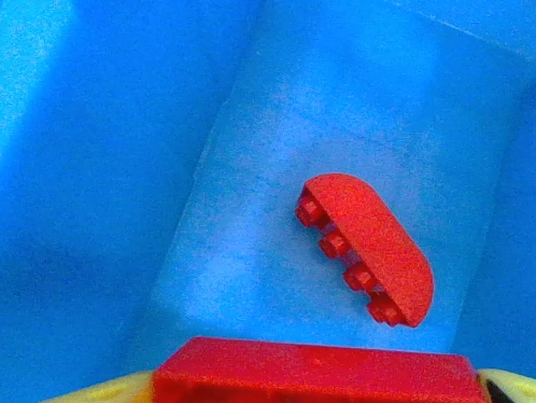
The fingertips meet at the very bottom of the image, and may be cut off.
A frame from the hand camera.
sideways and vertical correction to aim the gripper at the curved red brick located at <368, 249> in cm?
right by 1.7; up by 0.4
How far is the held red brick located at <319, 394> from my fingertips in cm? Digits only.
1.9
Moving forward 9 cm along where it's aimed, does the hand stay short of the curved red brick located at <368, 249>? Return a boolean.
False
